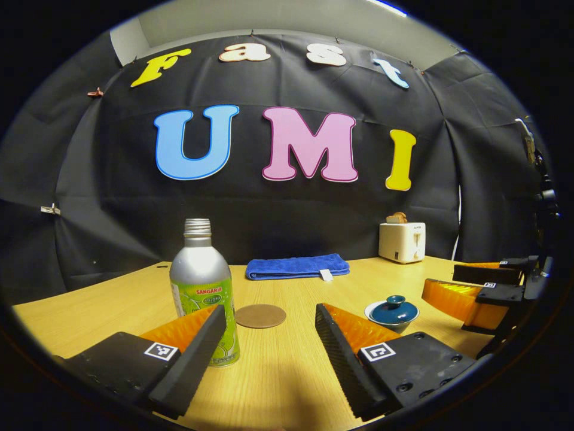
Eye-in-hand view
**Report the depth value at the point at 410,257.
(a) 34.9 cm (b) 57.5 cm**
b

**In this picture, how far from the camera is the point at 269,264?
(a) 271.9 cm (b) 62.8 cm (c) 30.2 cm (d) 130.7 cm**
b

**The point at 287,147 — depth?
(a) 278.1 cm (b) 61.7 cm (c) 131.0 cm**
b

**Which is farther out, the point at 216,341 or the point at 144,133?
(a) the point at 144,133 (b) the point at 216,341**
a

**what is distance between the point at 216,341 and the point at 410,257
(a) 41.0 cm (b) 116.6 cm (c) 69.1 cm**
c

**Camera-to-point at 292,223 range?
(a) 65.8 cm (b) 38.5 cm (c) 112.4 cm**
a

